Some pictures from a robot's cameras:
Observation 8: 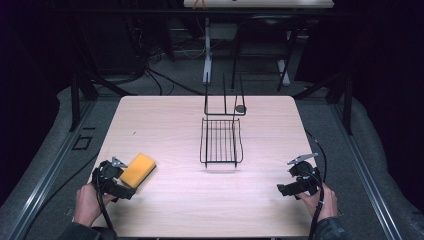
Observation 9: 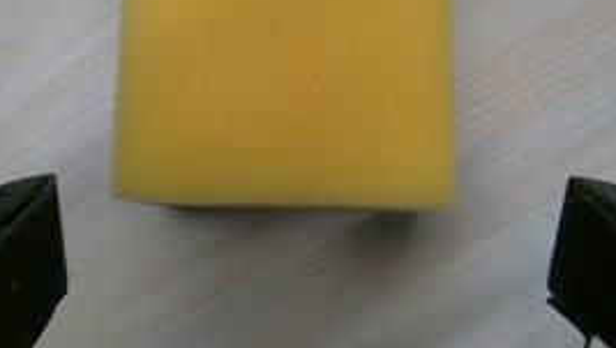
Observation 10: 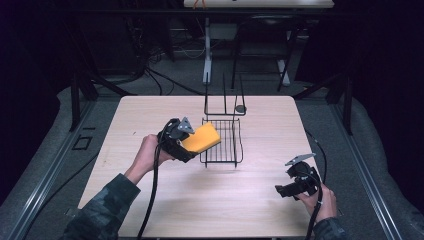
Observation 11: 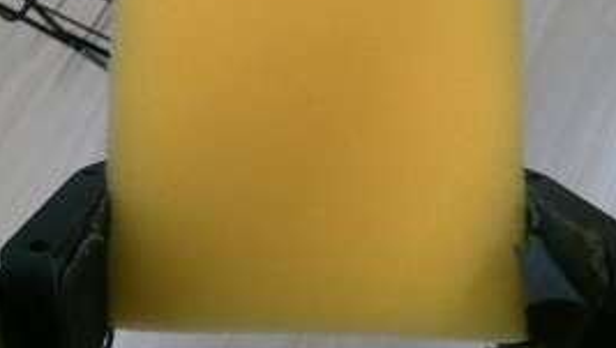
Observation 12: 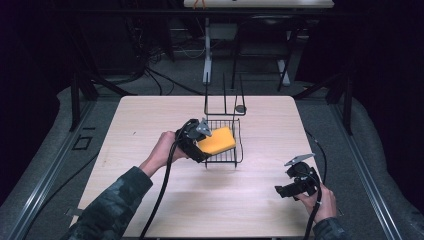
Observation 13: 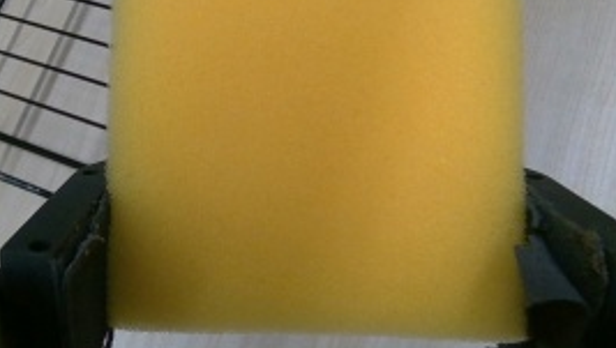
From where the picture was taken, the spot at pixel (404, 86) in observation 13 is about 3.3 inches away.
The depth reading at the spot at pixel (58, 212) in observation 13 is 2.9 inches.
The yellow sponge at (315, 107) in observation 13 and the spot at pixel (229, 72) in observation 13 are 0.6 inches apart.
